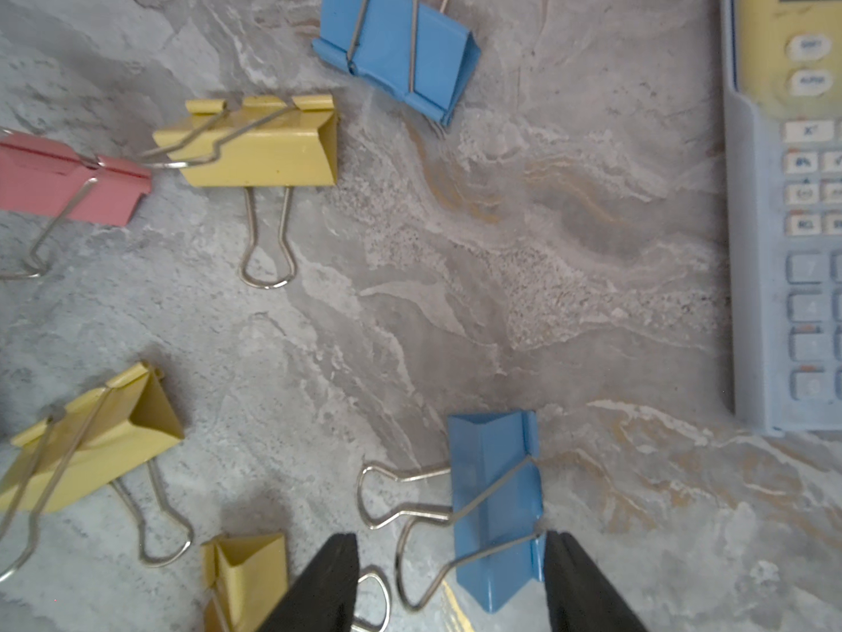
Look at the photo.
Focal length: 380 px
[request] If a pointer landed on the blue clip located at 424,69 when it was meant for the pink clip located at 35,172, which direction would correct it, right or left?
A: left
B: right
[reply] A: left
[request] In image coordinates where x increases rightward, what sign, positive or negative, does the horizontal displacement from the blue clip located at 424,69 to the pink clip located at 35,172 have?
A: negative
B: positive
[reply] A: negative
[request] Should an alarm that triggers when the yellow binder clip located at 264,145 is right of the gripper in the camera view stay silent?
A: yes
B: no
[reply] A: yes
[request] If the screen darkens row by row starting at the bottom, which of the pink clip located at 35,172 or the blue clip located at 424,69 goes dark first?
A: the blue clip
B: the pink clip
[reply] B: the pink clip
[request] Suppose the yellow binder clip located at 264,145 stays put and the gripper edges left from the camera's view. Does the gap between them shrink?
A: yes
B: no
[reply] A: yes
